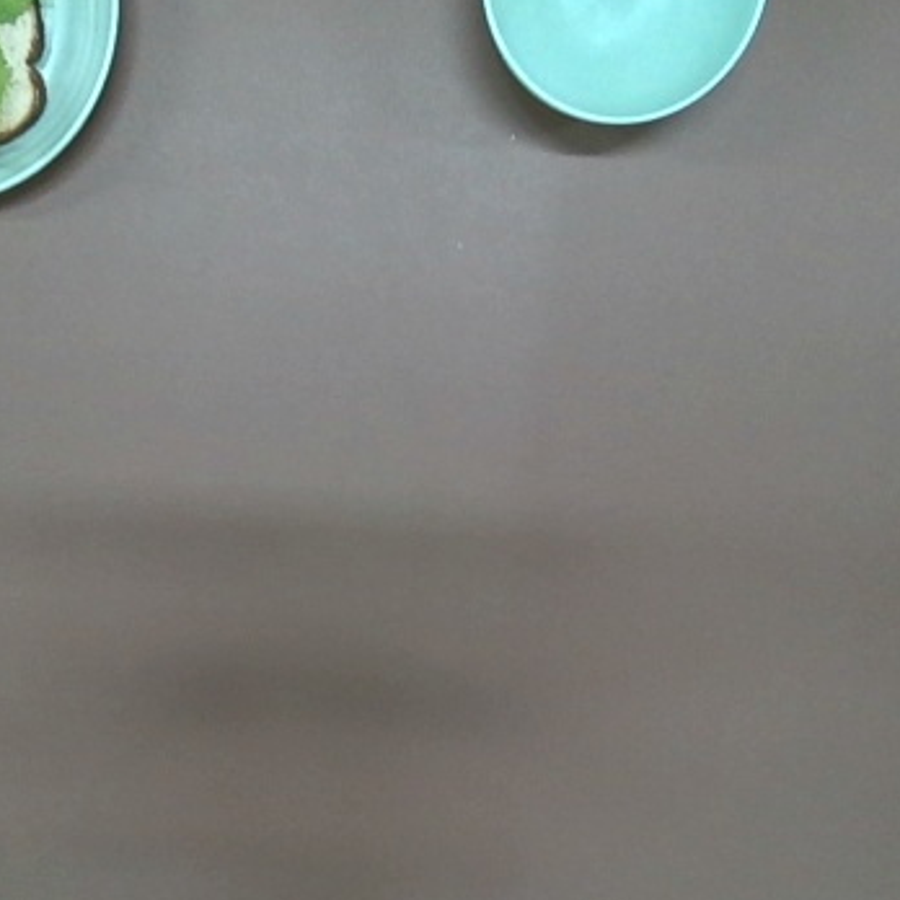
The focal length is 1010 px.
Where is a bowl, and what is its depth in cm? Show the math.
Location: (619, 21)
Edge pixels: (490, 24), (756, 24)
Size in pixels = 756 - 490 = 266 px
Real size ≈ 12.3 cm
Distance from the camera = focal length × real size / size in pixels = 1010 × 12.3 / 266 = 46.7 cm
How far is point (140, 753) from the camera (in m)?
0.60
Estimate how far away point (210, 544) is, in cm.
57.4
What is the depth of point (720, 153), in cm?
52.8
